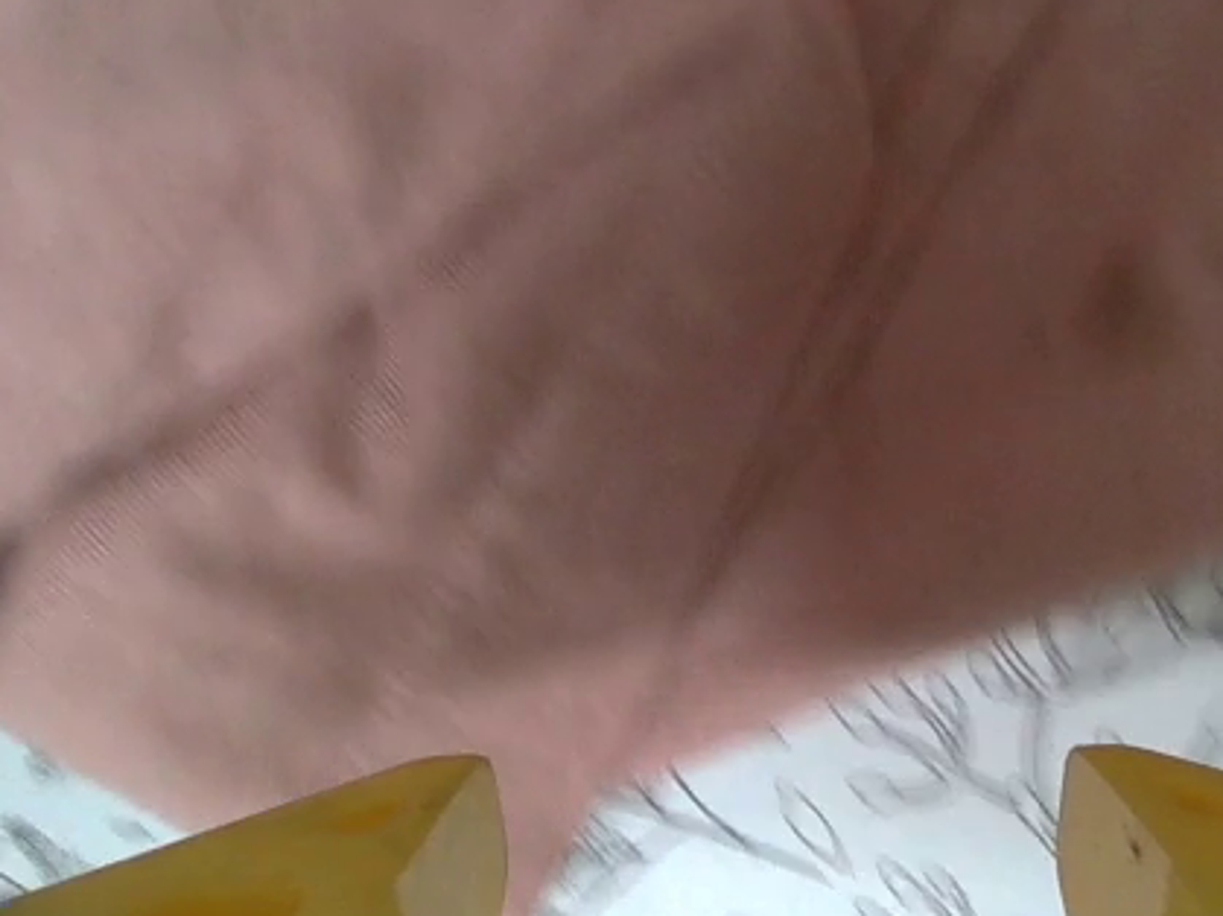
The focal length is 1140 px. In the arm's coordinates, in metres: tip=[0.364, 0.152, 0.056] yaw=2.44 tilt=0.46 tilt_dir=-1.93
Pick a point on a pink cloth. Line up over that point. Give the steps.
Pink cloth: at (556, 217)
Going straight down, the gripper lands at: (835, 666)
Error right in the picture ≈ -0.032 m
Error up in the picture ≈ 0.054 m
Picture right, in the arm's axes = (cos(yaw), sin(yaw)) = (cos(2.44), sin(2.44)) = (-0.764, 0.645)
Picture up, in the arm's axes = (-sin(yaw), cos(yaw)) = (-0.645, -0.764)
Move = error right × picture right + error up × picture up = -0.032 × (-0.764, 0.645) + 0.054 × (-0.645, -0.764) = (-0.010, -0.062) m
New position = tip + move = (0.364, 0.152) + (-0.010, -0.062) = (0.354, 0.090) m
Length of the move = √((-0.010)² + (-0.062)²) = 0.063 m
Lined up before the move (within 0.02 m)? 0.063 ≥ 0.02, so no
